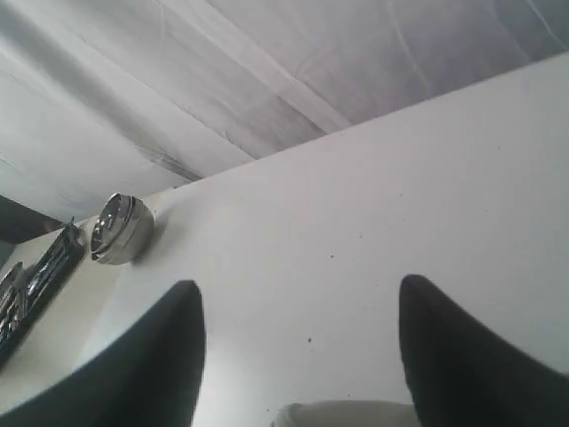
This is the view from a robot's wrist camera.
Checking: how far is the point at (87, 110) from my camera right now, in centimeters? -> 100.4
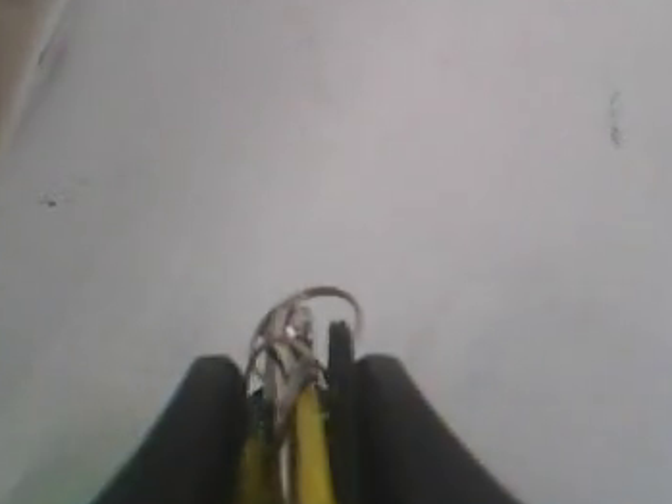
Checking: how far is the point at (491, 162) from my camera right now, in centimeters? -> 24.8
